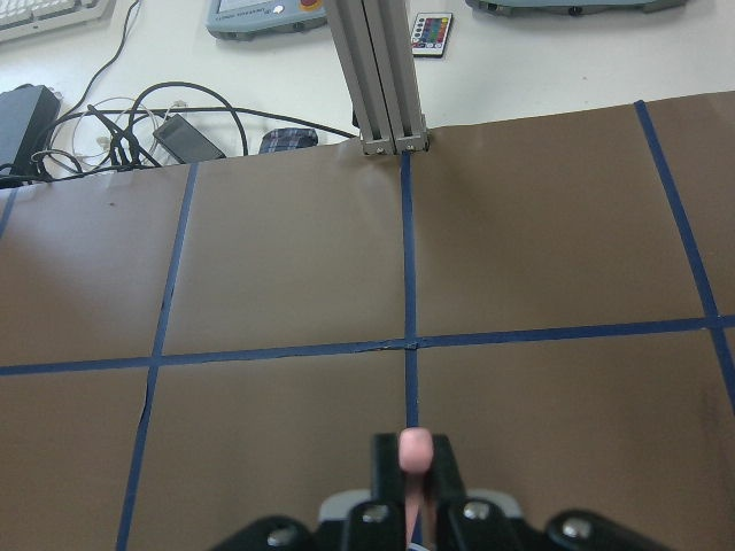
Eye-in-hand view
spatial distance the spot at pixel (412, 328) to the spot at pixel (414, 200) (centimetres) ... 14
spatial distance the spot at pixel (169, 113) to the spot at pixel (681, 247) (centimetres) ... 66
spatial distance the spot at pixel (304, 529) to the spot at pixel (107, 402) (centimetres) ... 46
measured depth of the spot at pixel (414, 200) (centimetres) ... 53
camera-to-spot at pixel (107, 402) distance (centimetres) ... 49
the spot at pixel (412, 328) distance from viewpoint (centimetres) ... 47
camera depth of the spot at pixel (362, 370) (centimetres) ... 46
